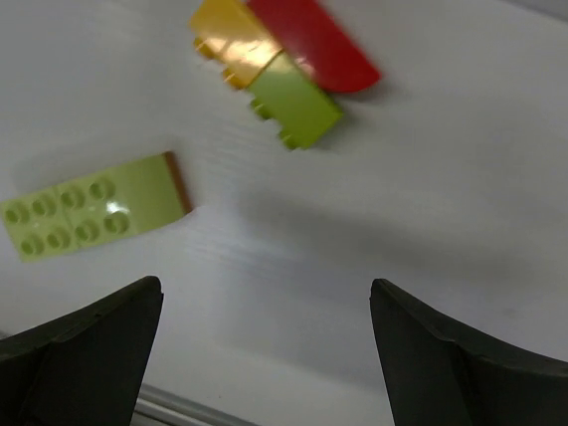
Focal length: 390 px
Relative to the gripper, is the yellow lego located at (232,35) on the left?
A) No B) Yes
B) Yes

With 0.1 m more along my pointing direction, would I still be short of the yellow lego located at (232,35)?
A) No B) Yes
A) No

